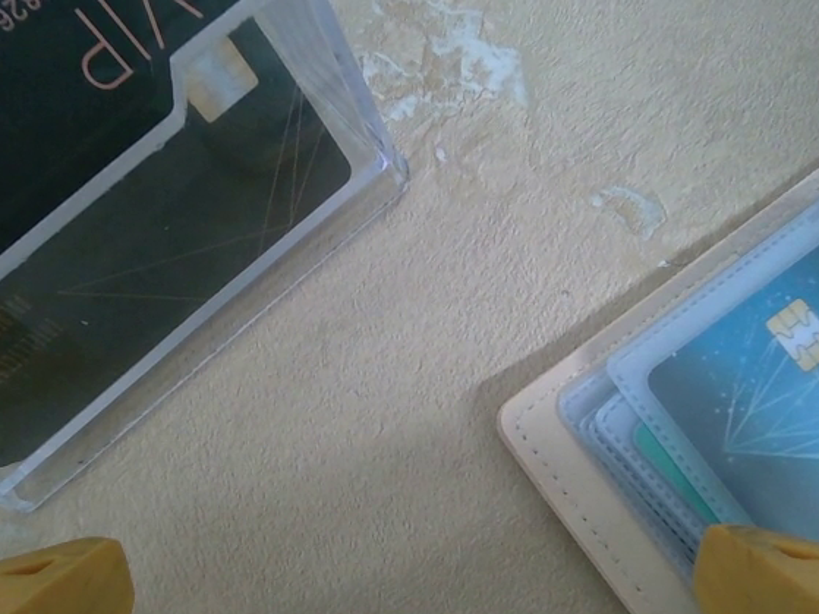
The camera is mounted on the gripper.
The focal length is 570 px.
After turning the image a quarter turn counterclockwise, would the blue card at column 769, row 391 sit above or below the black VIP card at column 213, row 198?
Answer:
above
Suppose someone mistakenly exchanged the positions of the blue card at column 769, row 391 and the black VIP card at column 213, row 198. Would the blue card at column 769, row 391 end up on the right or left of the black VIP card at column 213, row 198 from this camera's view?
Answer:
left
